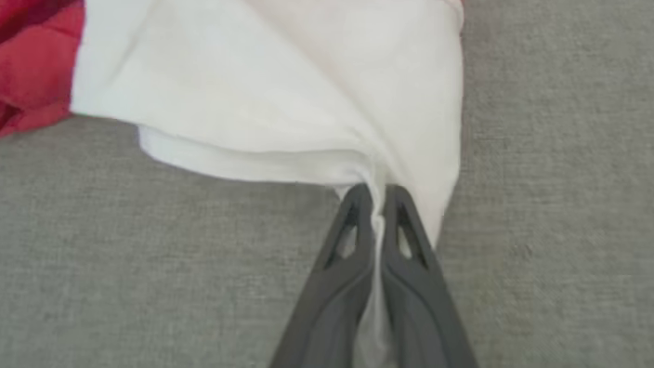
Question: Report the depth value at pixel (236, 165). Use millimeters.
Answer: 146

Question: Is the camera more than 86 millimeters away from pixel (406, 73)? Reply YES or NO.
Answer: YES

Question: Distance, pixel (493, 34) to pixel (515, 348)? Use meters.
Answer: 0.115

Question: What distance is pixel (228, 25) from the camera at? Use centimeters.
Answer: 14.2

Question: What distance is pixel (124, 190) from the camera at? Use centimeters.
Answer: 17.8

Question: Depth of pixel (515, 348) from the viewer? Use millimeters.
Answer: 126

